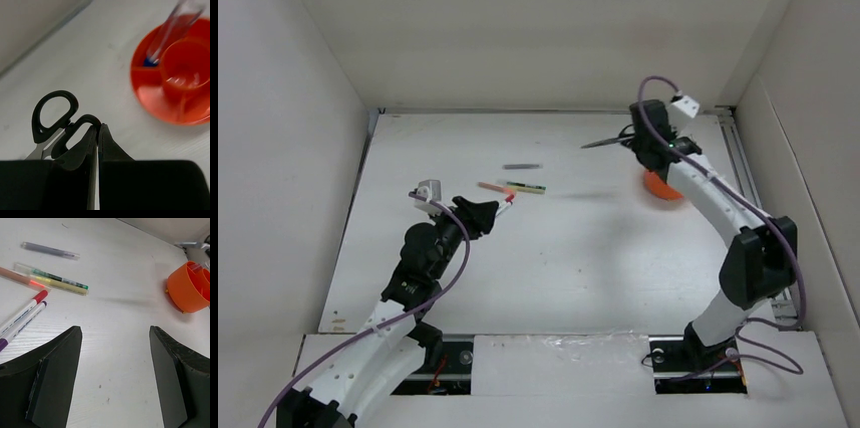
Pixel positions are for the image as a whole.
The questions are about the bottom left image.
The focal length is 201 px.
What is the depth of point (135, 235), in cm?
68.3
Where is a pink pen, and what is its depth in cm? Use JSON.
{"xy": [6, 271], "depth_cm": 32.5}
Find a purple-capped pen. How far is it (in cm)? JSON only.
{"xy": [13, 331], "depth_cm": 29.4}
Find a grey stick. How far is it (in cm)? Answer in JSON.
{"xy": [49, 249], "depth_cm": 40.3}
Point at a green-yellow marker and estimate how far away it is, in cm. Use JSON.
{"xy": [57, 279], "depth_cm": 38.3}
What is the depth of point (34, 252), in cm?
38.7
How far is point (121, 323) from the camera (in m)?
0.448
